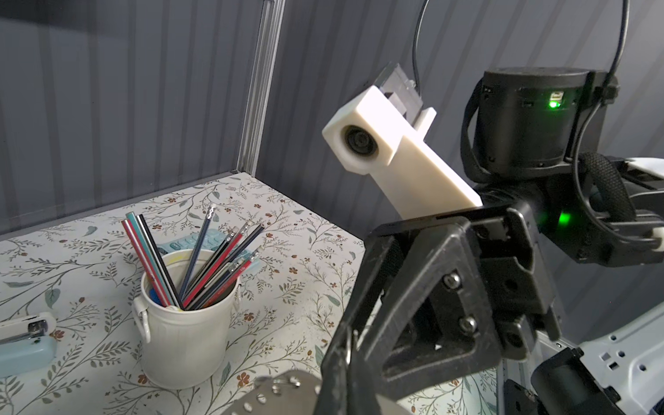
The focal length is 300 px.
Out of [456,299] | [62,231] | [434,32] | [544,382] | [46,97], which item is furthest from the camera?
[434,32]

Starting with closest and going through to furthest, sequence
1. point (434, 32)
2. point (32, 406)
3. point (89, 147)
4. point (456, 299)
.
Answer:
point (456, 299), point (32, 406), point (89, 147), point (434, 32)

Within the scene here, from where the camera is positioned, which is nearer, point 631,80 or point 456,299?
point 456,299

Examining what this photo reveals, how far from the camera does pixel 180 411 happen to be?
1.084ft

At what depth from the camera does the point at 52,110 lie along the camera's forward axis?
0.457 m

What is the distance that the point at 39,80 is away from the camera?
430 millimetres

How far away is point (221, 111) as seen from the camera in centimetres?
73.6

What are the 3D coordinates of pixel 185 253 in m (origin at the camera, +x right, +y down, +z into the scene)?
(-0.174, 0.052, 0.365)

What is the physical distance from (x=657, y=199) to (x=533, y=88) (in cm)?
13.2

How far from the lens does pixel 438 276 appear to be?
5.37 inches

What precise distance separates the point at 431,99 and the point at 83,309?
65.9cm

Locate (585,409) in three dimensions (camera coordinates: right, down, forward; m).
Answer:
(0.274, 0.203, 0.313)

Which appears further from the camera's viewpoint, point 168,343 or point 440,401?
point 440,401

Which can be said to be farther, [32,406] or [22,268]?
[22,268]

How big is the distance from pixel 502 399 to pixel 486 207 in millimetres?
443

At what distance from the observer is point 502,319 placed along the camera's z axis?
0.482ft

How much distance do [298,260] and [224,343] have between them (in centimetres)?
23.6

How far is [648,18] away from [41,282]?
3.108 ft

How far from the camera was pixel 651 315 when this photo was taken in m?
0.311

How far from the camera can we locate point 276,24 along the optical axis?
715mm

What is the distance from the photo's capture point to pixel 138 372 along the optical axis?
0.351 meters

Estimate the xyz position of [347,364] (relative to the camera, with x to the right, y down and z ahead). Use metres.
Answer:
(0.005, 0.042, 0.086)

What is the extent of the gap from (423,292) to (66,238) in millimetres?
565
